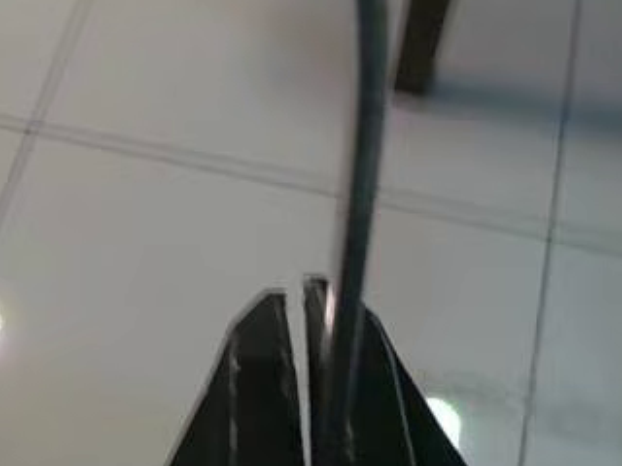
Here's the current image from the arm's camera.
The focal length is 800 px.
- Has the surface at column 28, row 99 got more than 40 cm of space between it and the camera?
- Yes
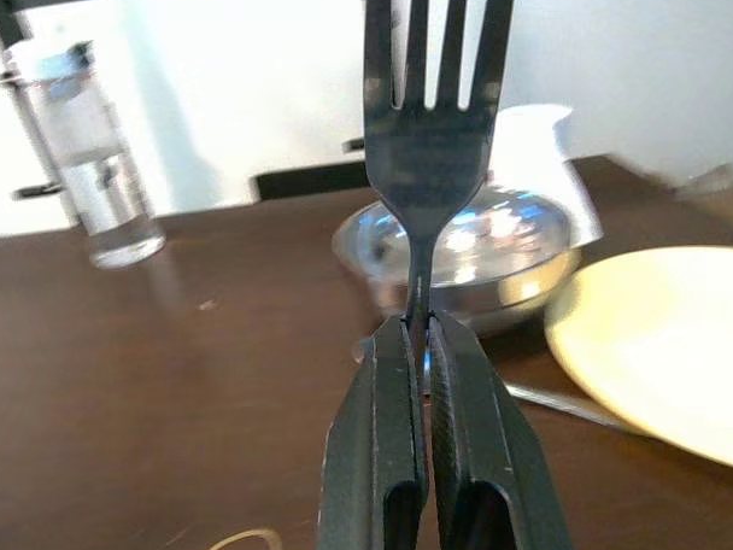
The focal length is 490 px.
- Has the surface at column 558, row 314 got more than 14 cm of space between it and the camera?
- Yes
